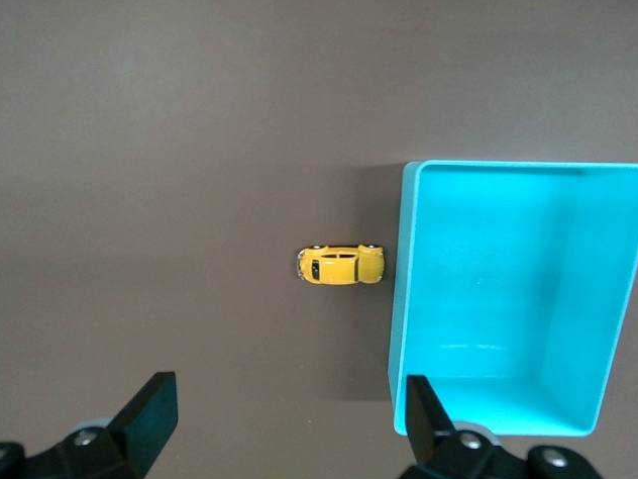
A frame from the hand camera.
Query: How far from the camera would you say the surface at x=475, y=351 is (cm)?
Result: 53.9 cm
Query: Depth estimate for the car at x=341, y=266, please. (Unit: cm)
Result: 47.0 cm
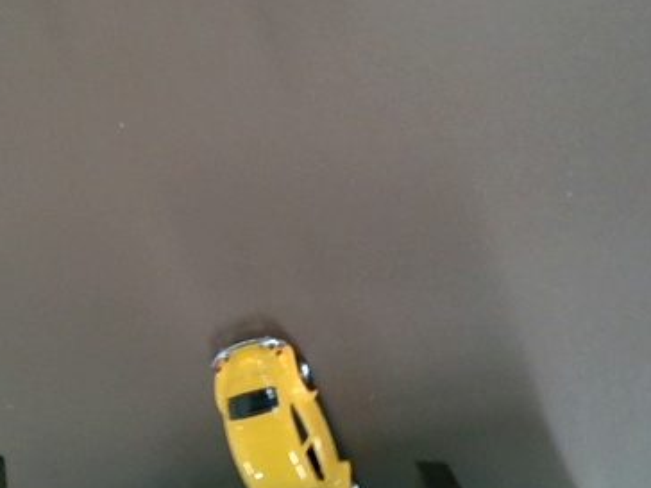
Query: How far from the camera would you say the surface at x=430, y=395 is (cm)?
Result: 34.1 cm
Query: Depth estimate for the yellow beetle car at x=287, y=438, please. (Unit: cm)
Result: 32.0 cm
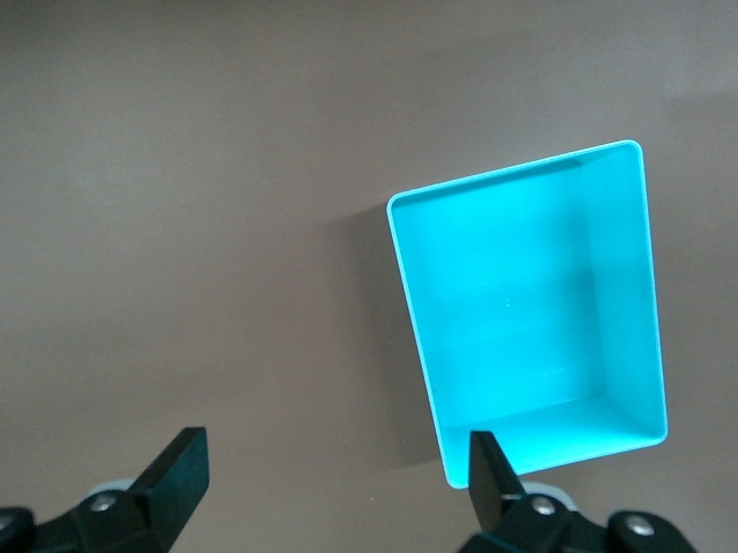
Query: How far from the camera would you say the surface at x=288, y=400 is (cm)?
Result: 55.5 cm
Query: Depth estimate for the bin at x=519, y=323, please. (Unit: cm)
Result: 54.2 cm
